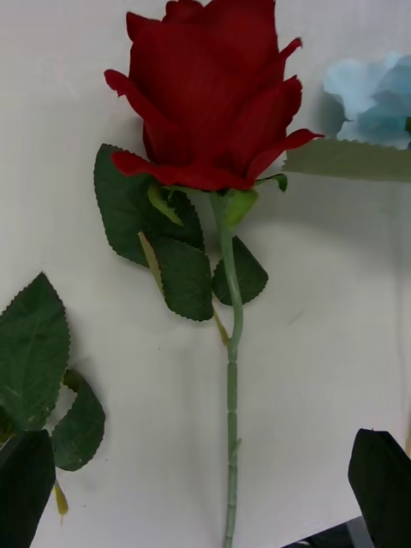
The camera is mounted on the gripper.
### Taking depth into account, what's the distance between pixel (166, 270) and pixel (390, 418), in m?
0.207 metres

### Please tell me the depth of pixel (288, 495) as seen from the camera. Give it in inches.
9.2 inches

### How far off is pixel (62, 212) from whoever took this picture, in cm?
16.3 centimetres

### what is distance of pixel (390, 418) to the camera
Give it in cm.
24.4 centimetres

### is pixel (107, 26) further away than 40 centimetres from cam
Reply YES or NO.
NO

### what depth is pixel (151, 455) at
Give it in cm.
20.0 centimetres

